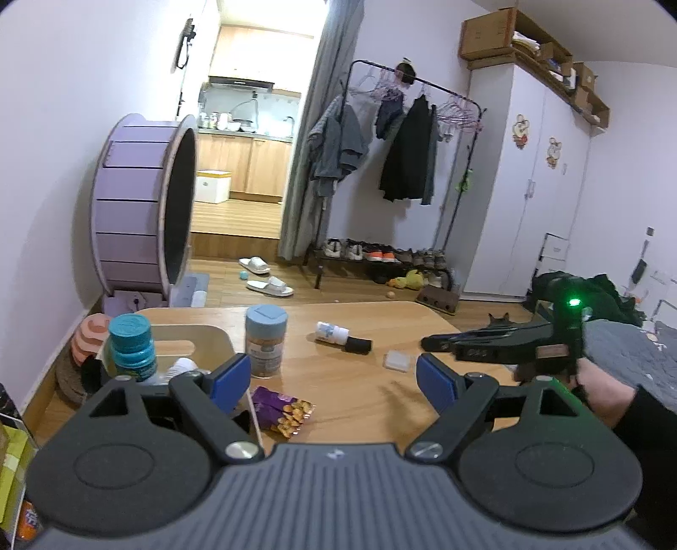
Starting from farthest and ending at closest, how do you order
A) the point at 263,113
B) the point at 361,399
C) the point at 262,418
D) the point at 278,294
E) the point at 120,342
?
the point at 263,113, the point at 278,294, the point at 361,399, the point at 262,418, the point at 120,342

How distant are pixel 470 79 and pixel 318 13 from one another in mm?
1906

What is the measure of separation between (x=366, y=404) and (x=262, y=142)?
11.504 feet

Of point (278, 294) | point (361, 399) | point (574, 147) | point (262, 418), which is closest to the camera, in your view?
point (262, 418)

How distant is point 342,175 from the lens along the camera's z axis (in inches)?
70.68

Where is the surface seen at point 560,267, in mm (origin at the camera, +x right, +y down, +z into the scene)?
(2096, -158, 2373)

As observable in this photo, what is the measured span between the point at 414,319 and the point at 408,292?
1.634 m

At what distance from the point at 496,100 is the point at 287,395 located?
2376 millimetres

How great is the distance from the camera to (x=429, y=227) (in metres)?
2.431

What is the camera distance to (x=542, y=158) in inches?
75.05

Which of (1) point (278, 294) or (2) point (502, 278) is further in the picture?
(2) point (502, 278)

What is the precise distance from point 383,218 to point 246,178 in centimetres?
189.9

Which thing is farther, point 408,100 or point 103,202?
point 408,100

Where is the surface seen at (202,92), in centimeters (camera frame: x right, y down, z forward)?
(-150.8, -219.0, 288.7)

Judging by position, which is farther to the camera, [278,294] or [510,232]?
[510,232]

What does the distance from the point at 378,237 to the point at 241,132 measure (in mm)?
2149

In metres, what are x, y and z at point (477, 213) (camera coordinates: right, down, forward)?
(1.023, -0.503, 2.053)

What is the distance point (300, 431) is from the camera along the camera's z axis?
0.300m

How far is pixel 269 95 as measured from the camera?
11.254ft

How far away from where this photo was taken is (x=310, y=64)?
187.6 centimetres

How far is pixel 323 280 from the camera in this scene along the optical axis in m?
2.099

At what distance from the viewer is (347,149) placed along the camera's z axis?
172.3 centimetres

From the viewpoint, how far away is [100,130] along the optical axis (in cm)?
90.6
